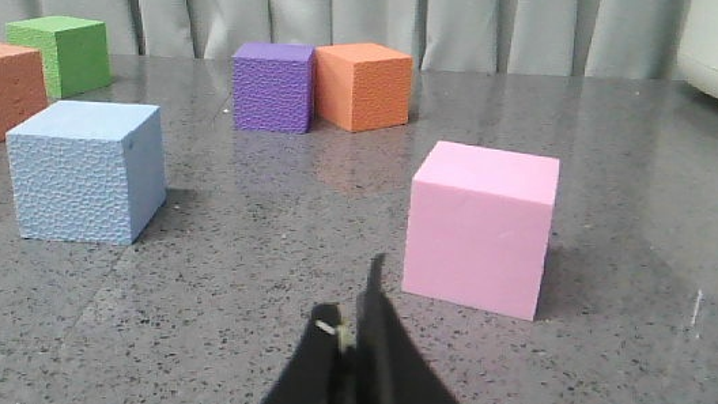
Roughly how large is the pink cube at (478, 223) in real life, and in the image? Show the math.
True span ≈ 7.9 cm
Edges: (466, 305), (490, 149)
Span in the image = √((490 − 466)² + (305 − 149)²) = 158 px
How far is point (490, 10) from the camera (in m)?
0.747
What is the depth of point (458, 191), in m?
0.297
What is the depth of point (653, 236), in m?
0.394
